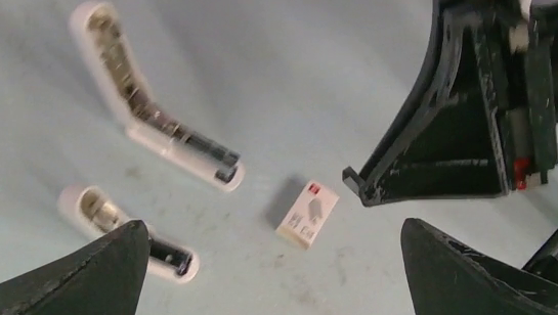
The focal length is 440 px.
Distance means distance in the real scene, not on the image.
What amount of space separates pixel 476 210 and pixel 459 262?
38.0cm

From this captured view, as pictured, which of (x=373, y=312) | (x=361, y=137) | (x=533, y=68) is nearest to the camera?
(x=533, y=68)

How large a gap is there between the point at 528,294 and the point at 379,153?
184 millimetres

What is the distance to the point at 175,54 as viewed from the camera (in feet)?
1.395

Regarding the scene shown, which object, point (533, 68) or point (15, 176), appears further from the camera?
point (15, 176)

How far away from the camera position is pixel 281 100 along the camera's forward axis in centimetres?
43.6

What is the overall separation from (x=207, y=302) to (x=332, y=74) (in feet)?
0.890

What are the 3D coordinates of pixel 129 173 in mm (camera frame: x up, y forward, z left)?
(-13, 355, 121)

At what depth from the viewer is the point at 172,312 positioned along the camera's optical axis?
12.36 inches

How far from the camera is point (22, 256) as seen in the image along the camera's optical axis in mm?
303

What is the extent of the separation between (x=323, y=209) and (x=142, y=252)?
245 mm

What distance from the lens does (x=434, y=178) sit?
0.247 metres

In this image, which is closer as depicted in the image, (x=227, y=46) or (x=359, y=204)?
(x=359, y=204)

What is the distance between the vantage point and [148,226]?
1.112 feet

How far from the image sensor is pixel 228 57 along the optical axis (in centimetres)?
44.3

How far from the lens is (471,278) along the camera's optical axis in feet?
0.307

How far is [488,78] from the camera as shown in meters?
0.199

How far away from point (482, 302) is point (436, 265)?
26mm

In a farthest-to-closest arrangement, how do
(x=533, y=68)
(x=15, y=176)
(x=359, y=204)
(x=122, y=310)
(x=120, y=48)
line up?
(x=359, y=204) > (x=15, y=176) > (x=120, y=48) > (x=533, y=68) > (x=122, y=310)

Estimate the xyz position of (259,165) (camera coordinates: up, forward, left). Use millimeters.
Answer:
(-7, 394, 17)

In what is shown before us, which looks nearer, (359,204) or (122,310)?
(122,310)

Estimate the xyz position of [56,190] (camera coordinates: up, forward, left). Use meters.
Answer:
(-0.025, 0.332, 0.168)

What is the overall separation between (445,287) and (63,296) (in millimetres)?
88
